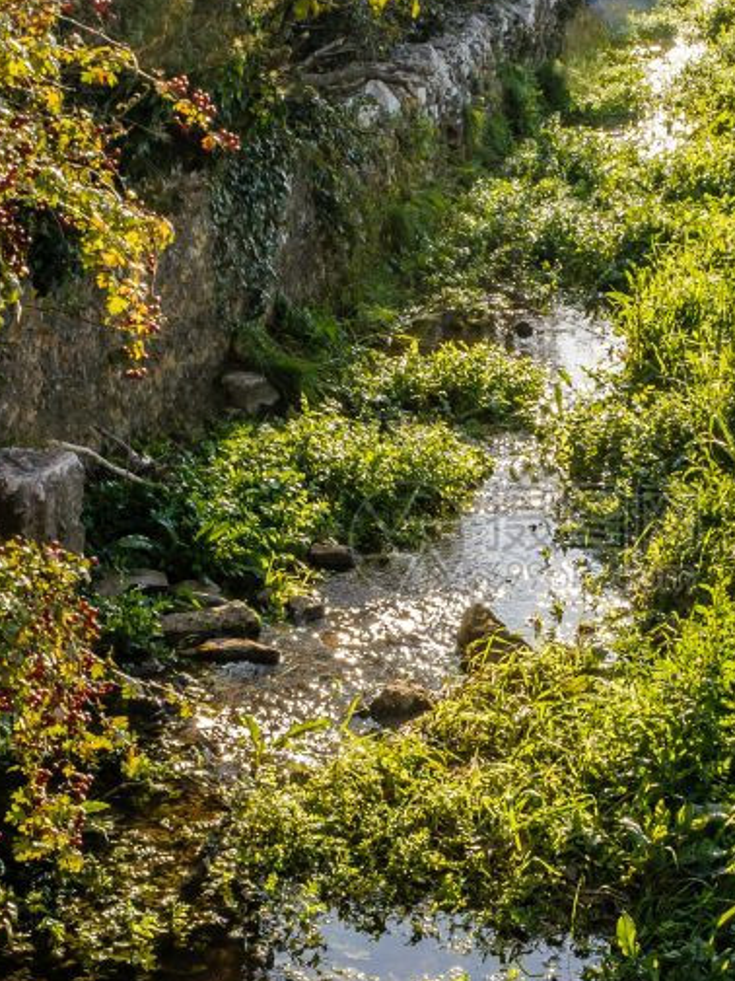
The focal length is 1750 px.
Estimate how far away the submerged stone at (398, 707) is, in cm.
671.1
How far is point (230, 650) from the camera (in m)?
6.97
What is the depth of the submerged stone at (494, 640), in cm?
717.4
